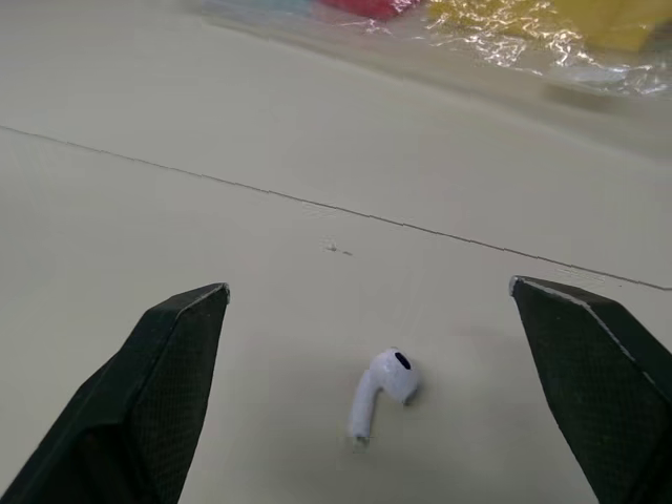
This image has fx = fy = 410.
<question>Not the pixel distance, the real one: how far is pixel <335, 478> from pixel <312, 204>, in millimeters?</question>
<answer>115</answer>
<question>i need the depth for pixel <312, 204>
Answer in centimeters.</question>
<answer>18.4</answer>
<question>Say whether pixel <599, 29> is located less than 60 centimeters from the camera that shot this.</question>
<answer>Yes</answer>
